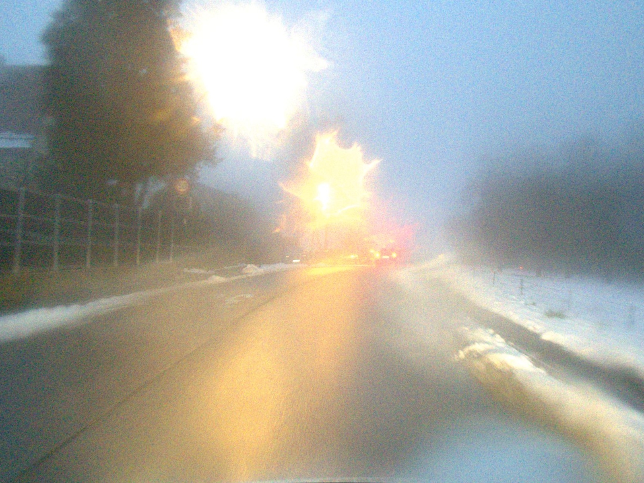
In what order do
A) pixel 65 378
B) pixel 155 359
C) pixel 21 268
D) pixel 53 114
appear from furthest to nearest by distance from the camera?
pixel 53 114 > pixel 21 268 > pixel 155 359 > pixel 65 378

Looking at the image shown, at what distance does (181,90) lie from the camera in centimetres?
2593

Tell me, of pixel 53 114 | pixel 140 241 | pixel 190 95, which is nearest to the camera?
pixel 140 241

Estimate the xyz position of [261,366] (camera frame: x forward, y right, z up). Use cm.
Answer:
(782, -73, -143)

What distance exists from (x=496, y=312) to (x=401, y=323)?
2.02 meters

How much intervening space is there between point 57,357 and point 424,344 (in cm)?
494

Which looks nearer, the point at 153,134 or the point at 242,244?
the point at 153,134

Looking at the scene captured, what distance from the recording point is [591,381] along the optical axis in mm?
6468

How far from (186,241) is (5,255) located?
18.2 m

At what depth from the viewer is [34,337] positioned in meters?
9.80

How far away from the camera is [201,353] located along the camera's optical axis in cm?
864

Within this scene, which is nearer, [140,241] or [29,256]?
[29,256]

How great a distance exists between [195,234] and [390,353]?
2500 cm

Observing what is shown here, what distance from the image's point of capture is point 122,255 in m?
20.9

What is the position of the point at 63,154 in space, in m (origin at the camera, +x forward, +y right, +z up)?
(23.75, -9.37, 3.00)

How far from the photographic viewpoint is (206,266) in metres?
32.4

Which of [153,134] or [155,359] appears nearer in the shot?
[155,359]

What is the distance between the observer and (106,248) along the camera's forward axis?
64.4 feet

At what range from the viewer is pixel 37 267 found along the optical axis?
51.1ft

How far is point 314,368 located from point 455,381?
1.65 metres

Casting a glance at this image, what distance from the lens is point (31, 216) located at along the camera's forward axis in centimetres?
1526

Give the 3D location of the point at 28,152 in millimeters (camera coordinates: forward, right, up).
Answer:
(32438, -14505, 4198)

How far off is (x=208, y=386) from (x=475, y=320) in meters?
5.40
